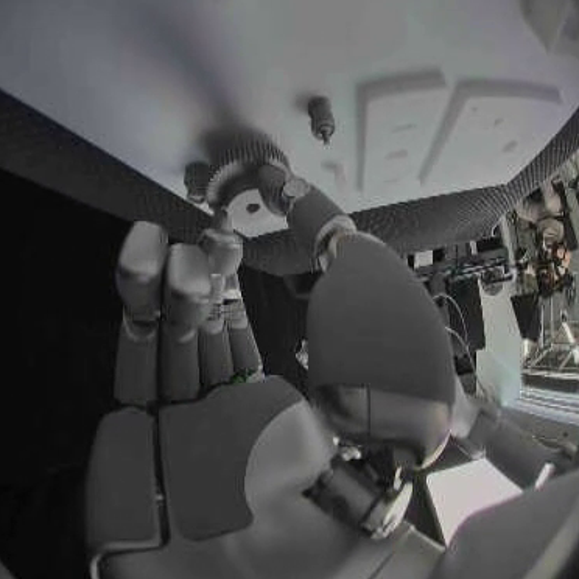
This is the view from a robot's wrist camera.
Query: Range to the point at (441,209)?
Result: 27.0 cm
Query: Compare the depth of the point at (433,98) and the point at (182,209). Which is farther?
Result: the point at (182,209)
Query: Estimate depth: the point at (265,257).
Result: 45.4 cm
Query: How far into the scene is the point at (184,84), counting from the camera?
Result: 7.3 cm
